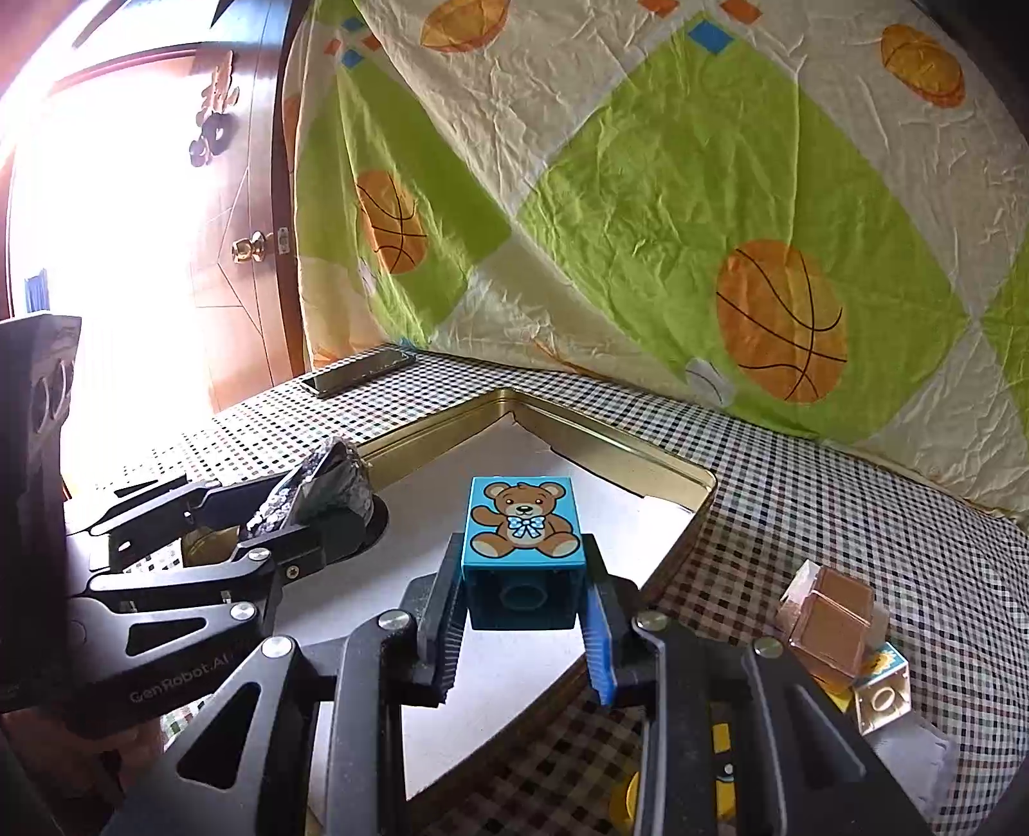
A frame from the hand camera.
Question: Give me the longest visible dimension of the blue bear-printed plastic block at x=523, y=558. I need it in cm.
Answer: 4.6 cm

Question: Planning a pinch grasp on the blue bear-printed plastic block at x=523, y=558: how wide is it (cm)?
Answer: 3.1 cm

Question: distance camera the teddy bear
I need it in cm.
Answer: 10.7 cm

